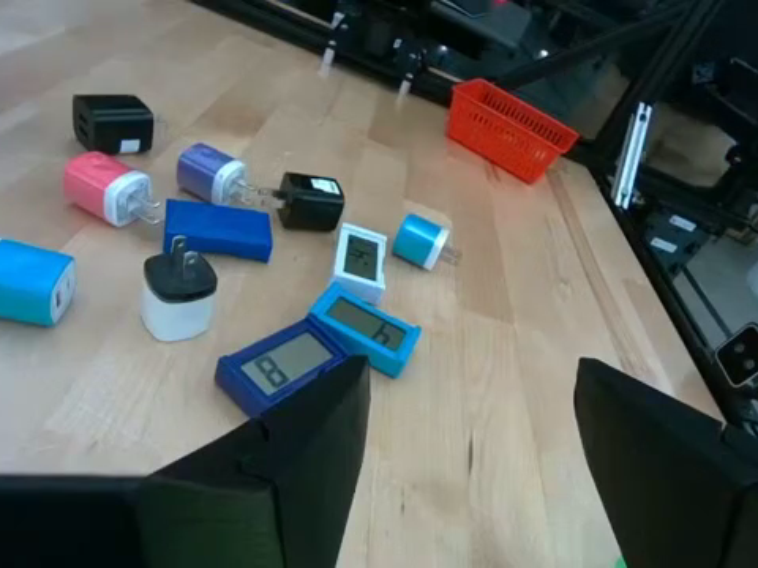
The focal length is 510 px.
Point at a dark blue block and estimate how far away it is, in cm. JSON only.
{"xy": [223, 229], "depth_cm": 31.5}
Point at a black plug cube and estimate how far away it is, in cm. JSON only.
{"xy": [111, 117], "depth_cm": 33.5}
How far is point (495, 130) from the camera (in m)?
0.618
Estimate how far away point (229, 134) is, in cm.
43.8
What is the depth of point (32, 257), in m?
0.224
